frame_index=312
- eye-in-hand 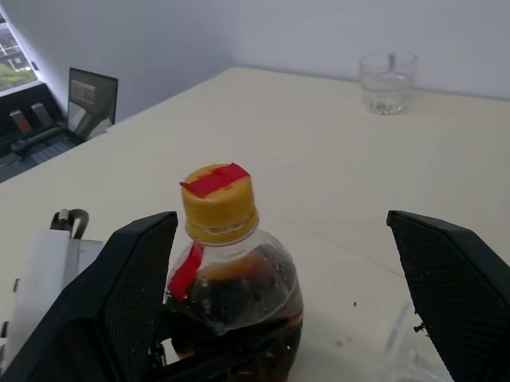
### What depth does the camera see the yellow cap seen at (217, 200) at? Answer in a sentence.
The yellow cap seen at (217, 200) lies at roughly 11.1 centimeters from the camera.

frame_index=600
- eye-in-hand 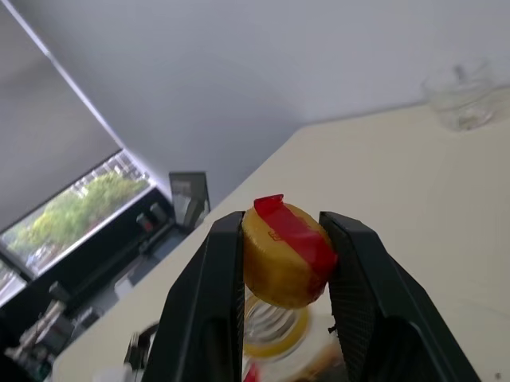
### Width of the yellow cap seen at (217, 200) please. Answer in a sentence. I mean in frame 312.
In reality, the yellow cap seen at (217, 200) is 2.7 centimeters wide.

